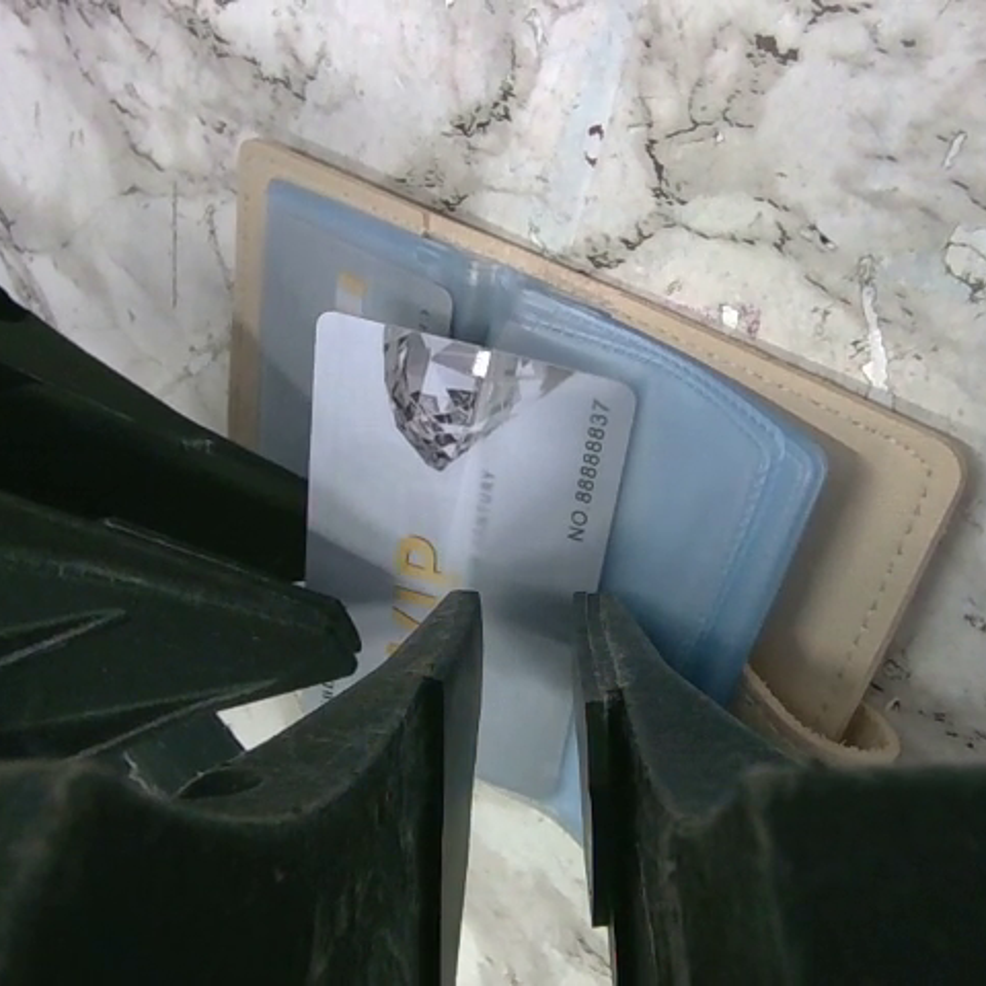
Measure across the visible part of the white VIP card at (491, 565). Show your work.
Actual size ≈ 5.3 cm
Edge pixels: (308, 529), (596, 586)
Apparent size = √((596 - 308)² + (586 - 529)²) = 294 px
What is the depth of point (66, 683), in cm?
14.2
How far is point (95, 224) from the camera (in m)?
0.26
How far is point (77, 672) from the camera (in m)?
0.14
